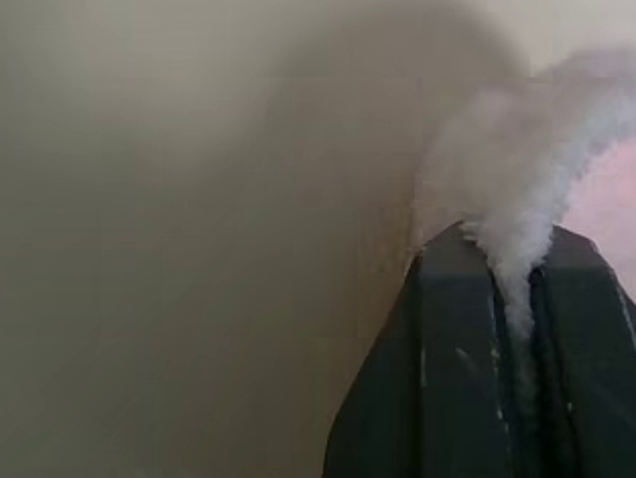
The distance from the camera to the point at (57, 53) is 8.9 cm.
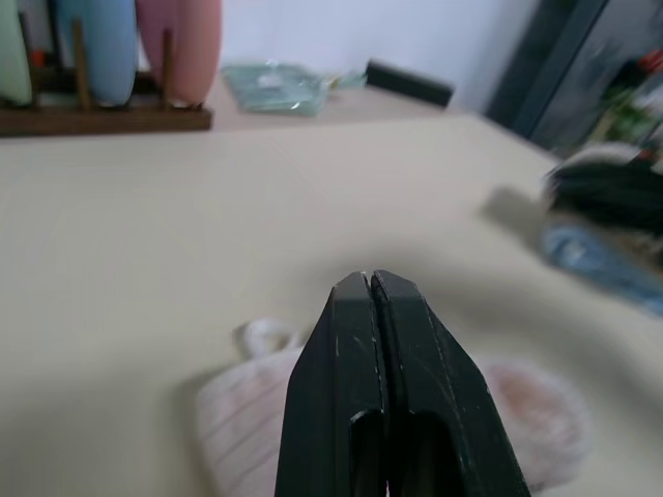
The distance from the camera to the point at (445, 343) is 7.0 cm.
